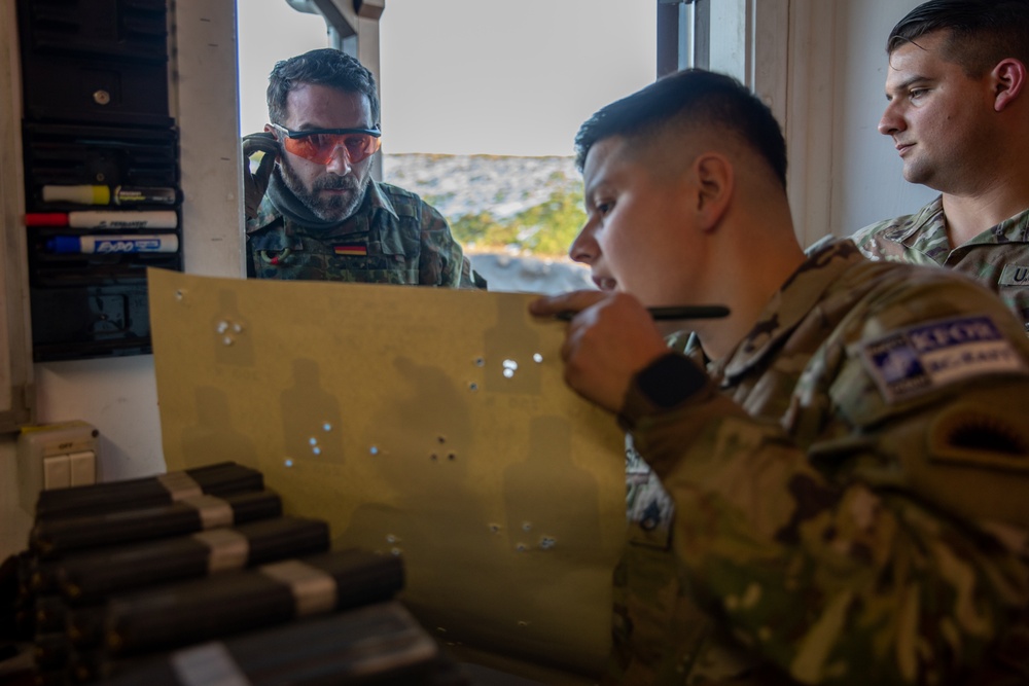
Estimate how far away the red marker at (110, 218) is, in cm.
114.5
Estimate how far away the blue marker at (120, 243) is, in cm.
115.1
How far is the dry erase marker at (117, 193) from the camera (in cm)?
114.9
